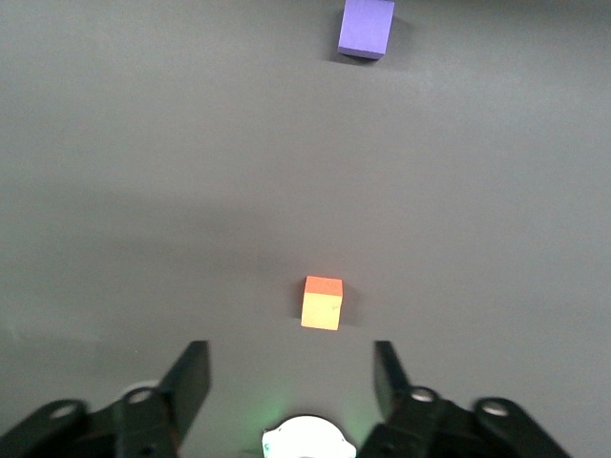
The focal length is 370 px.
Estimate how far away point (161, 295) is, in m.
0.667
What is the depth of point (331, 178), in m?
0.584
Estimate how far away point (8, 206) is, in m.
0.636
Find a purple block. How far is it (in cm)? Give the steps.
Pixel: (368, 18)
Endpoints: (342, 23), (389, 31)
Size in pixels = √((389 − 342)² + (31 − 23)²) = 48 px
Physical size ≈ 6.1 cm
Depth = focal length × physical size / size in pixels = 370 × 6.1 / 48 = 47.0 cm
